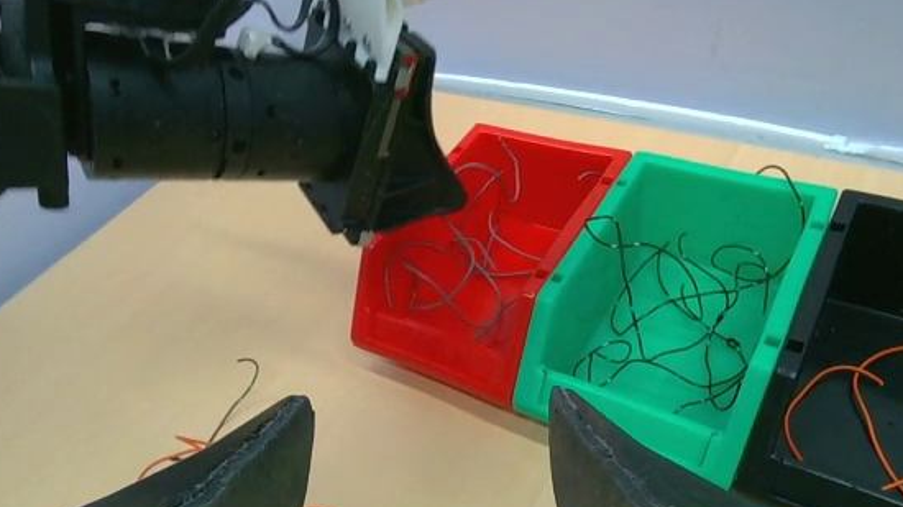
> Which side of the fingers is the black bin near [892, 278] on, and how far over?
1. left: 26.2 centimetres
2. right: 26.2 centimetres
2. right: 26.2 centimetres
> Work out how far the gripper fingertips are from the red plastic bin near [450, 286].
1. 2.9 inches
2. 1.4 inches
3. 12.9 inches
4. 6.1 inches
3. 12.9 inches
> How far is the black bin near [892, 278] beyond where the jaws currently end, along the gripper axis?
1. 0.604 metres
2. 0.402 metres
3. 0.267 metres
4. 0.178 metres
4. 0.178 metres
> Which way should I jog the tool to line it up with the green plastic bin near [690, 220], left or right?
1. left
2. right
2. right
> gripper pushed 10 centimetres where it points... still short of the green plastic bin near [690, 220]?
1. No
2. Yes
2. Yes
